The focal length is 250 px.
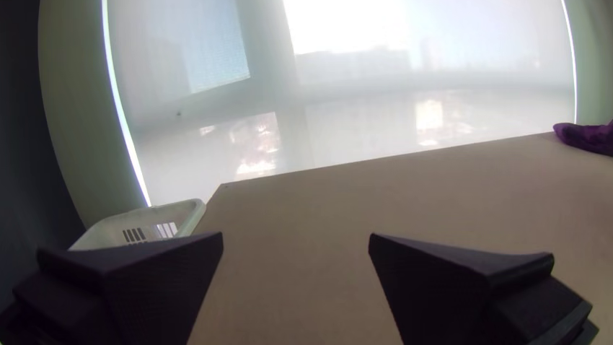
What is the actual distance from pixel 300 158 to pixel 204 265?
0.62m

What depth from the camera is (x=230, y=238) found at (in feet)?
1.07

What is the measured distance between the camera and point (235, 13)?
1.800 ft

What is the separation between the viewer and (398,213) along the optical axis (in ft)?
1.05

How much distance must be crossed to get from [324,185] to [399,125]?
1.181 ft

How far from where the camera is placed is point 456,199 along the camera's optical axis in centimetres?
31.9

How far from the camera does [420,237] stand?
10.48 inches

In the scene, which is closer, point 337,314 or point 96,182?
point 337,314

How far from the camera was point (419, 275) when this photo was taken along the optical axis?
70mm

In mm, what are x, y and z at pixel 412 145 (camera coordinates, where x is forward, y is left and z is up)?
(682, -313, 80)

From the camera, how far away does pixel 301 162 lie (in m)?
0.70

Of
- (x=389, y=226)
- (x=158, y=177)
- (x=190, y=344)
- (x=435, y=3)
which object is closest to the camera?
(x=190, y=344)

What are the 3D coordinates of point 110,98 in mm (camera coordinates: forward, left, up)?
(627, 664, 258)

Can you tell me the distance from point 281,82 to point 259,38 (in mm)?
136

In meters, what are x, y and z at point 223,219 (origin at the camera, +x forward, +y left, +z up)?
(0.379, 0.133, -0.075)

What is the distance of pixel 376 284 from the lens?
0.716 ft

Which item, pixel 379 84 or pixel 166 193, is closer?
pixel 379 84

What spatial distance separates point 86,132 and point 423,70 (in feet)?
3.90

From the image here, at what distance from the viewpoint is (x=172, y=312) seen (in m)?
0.06

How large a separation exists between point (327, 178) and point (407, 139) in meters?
0.35

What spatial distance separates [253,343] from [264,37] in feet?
2.12

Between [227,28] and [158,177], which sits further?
[158,177]

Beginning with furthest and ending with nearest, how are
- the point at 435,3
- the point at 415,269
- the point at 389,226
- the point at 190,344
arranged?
1. the point at 435,3
2. the point at 389,226
3. the point at 190,344
4. the point at 415,269
